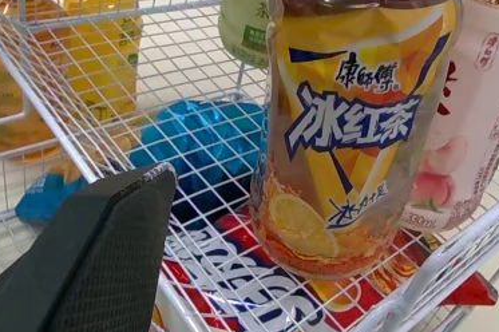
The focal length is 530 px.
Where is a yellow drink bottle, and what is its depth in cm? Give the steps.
Location: (106, 44)
Edges: (69, 35), (140, 30)
Span in pixels = sqrt((140 - 69)**2 + (35 - 30)**2) = 71 px
Real span ~ 5.3 cm
Depth = focal length * real span / span in pixels = 530 * 5.3 / 71 = 39.6 cm
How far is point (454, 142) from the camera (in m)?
0.225
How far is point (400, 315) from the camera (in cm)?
15.9
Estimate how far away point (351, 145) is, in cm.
17.7
